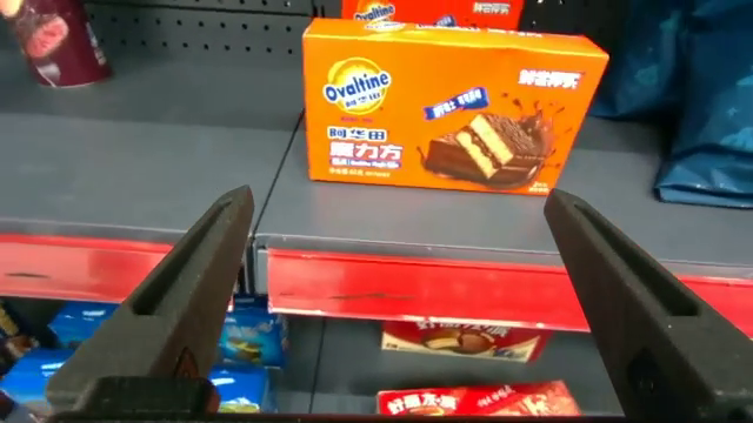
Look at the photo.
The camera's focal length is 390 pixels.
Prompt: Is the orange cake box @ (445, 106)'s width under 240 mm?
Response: yes

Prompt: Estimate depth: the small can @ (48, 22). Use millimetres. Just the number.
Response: 341

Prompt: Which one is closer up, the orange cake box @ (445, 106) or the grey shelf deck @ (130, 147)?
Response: orange cake box

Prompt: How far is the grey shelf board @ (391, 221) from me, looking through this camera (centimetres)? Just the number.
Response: 25

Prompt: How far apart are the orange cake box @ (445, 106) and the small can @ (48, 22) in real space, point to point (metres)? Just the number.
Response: 0.36

